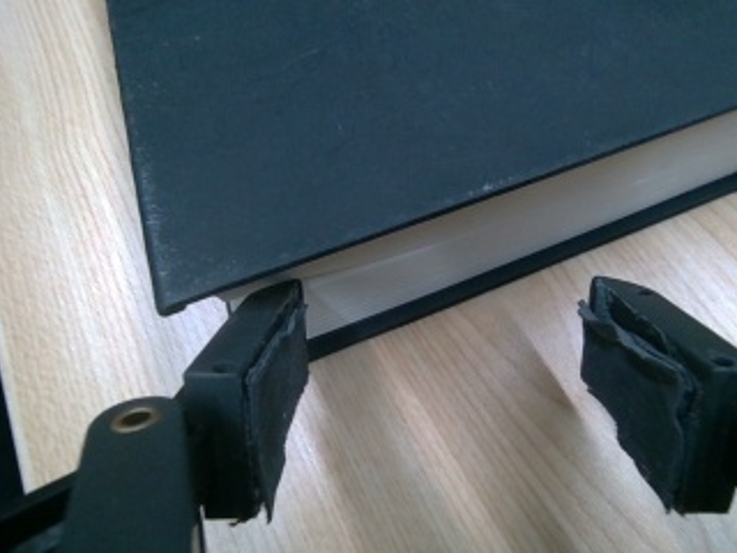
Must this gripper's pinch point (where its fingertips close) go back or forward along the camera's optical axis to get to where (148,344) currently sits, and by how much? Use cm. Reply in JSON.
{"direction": "forward", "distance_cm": 1.9}

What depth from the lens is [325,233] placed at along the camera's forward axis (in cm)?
8.3

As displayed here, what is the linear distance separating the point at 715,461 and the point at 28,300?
0.159 meters

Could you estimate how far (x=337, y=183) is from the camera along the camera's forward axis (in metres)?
0.088

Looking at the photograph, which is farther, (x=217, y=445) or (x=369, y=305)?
(x=369, y=305)

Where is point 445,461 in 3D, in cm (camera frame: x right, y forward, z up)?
(1.7, 10.9, -4.1)

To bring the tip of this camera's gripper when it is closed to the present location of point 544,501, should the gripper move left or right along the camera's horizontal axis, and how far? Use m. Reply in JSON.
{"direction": "right", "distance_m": 0.021}

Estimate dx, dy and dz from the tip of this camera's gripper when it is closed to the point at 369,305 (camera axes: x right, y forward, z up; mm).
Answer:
(-16, 11, 0)

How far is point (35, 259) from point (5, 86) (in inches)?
2.94

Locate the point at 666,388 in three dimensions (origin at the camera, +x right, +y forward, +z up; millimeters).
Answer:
(42, 67, -16)

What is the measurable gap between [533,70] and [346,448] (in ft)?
0.290

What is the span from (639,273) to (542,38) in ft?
0.205

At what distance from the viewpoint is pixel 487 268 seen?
12.6cm

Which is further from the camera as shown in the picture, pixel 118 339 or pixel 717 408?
pixel 118 339

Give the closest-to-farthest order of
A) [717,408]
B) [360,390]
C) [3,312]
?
[717,408], [360,390], [3,312]

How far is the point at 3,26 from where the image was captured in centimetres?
19.3

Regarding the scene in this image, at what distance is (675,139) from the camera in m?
0.104

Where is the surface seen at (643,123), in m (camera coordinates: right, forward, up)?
(0.058, 0.100, 0.032)

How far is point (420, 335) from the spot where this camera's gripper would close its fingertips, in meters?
0.014

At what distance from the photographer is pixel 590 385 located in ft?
0.342

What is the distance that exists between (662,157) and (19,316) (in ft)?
0.544

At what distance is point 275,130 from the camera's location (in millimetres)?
95

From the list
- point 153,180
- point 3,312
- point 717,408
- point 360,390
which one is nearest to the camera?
point 717,408

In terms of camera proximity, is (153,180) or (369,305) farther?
(369,305)

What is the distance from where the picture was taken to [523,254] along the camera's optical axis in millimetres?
126

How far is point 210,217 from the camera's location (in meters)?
0.088

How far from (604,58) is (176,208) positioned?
97 mm
